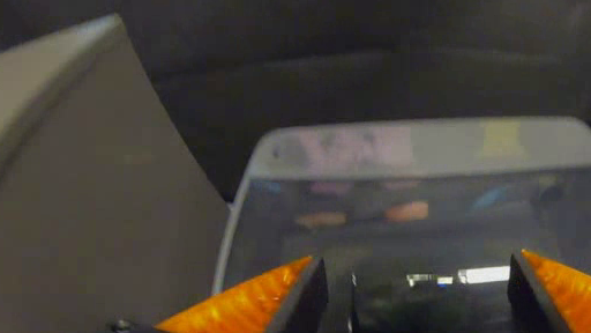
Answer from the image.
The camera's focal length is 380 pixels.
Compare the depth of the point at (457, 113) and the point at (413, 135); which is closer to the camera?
the point at (413, 135)
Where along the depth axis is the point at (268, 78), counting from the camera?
78.3 cm
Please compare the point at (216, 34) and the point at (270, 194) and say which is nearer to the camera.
the point at (270, 194)
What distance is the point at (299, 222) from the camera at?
37.6 cm
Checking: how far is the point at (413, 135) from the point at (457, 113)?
48.9 cm
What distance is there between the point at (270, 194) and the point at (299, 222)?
4.9 cm
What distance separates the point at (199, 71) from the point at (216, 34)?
11.3 cm
